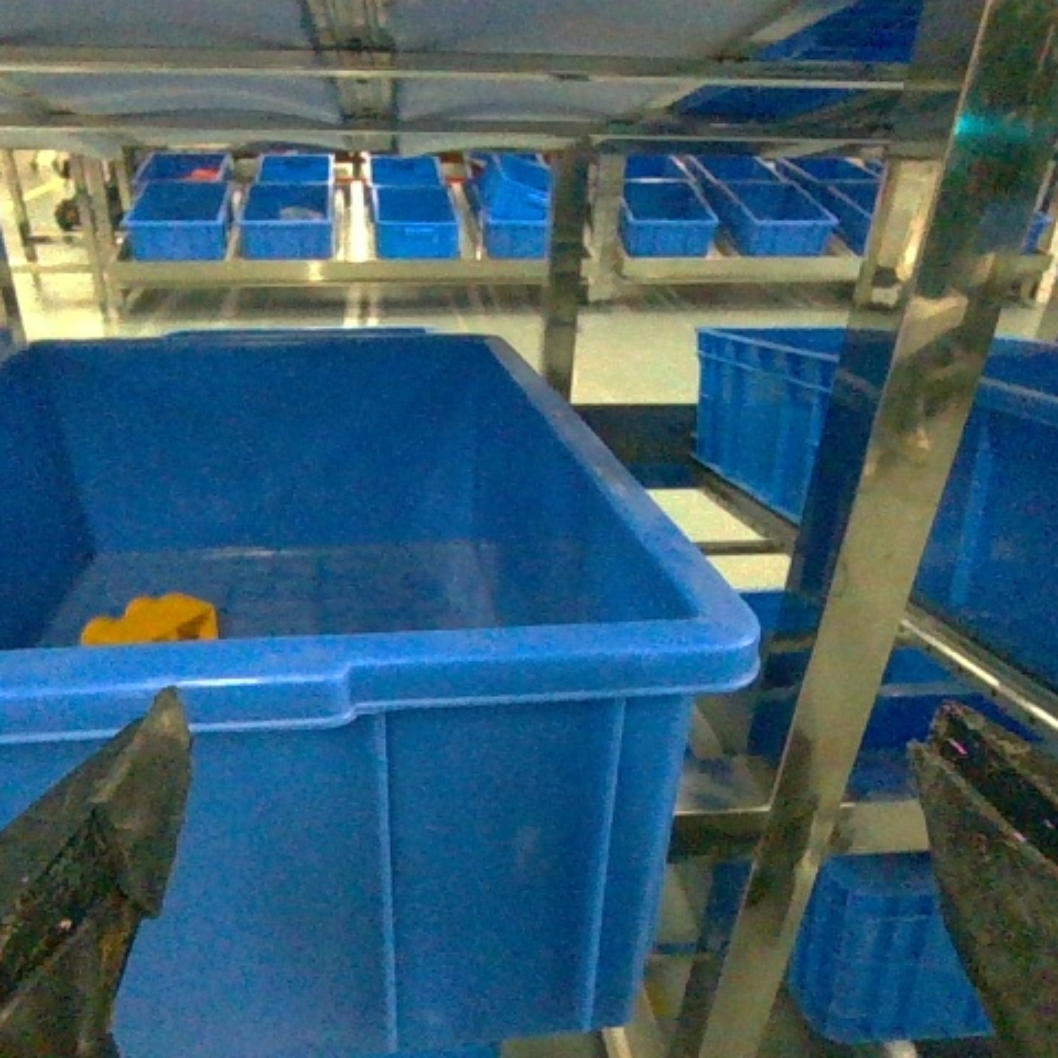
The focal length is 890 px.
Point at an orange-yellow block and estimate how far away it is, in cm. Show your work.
Pixel: (146, 624)
Edge pixels: (87, 624), (217, 614)
Span in pixels = √((217 - 87)² + (624 - 614)²) = 130 px
True span ≈ 7.6 cm
Distance = focal length × true span / span in pixels = 890 × 7.6 / 130 = 52.0 cm
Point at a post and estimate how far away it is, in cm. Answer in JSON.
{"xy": [891, 554], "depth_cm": 36.5}
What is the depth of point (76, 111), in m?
0.664
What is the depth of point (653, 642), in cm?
23.7
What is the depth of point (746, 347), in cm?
96.6
